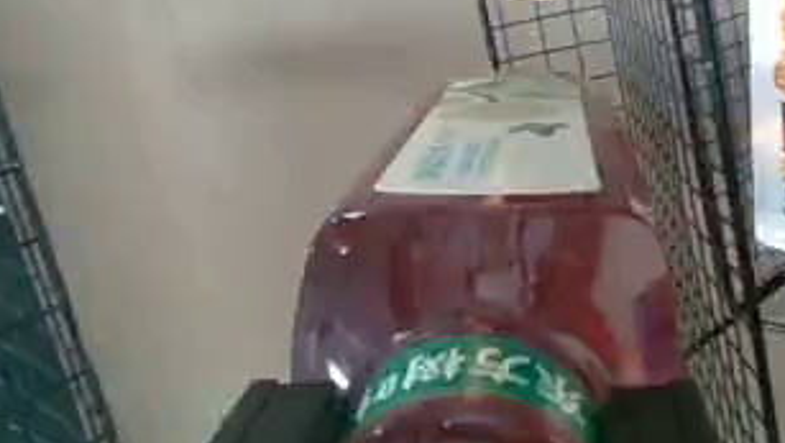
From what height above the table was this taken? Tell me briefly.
The camera is 0.402 m above the table.
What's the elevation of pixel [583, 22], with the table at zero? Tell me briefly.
Pixel [583, 22] is 0.000 m above the table.
